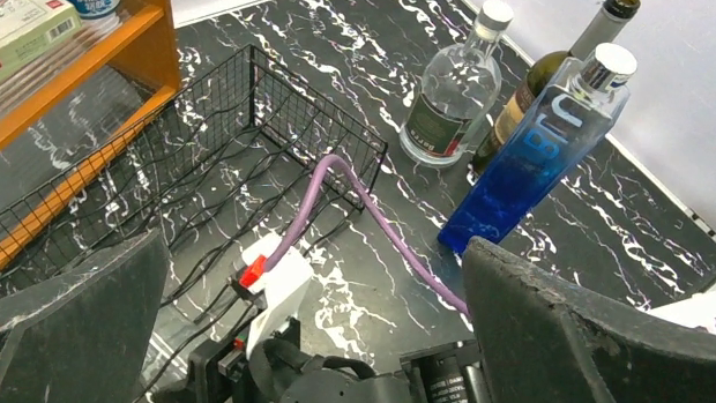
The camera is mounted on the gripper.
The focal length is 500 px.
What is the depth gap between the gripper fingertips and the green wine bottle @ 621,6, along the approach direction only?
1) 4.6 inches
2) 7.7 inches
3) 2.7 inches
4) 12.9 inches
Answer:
4
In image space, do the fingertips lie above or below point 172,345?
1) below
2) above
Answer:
2
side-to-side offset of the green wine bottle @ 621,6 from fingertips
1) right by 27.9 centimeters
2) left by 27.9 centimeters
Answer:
1
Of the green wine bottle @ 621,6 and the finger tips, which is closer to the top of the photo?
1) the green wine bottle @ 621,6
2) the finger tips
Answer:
1
